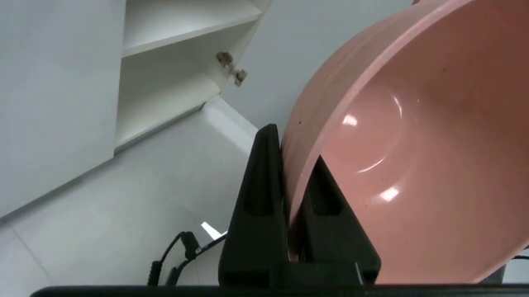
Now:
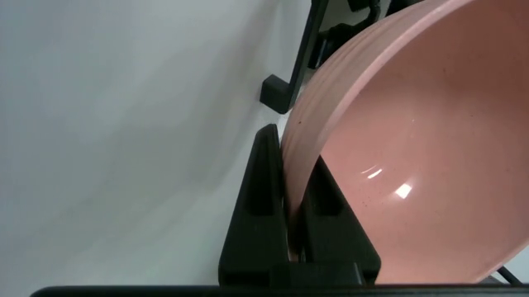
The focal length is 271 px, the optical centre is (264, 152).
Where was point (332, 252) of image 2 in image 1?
on the gripper
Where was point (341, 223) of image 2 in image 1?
on the gripper
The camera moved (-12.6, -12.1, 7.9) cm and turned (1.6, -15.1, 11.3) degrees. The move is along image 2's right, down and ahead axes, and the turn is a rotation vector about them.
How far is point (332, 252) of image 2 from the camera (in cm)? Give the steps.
Match in image 1: it moves with the camera, so can't triangulate
Depth by eye ≈ 6.7 cm
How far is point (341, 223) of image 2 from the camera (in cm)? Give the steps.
Match in image 1: it moves with the camera, so can't triangulate
Depth by eye ≈ 7.5 cm
